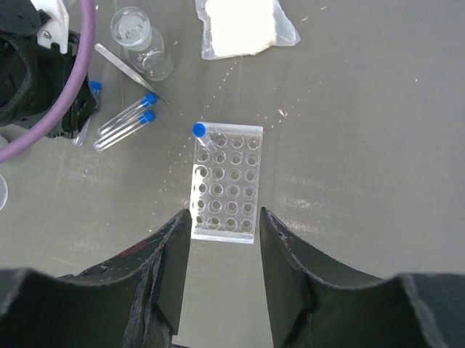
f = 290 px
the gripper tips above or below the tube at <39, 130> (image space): below
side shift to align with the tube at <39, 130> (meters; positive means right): -0.132
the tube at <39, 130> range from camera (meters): 0.198
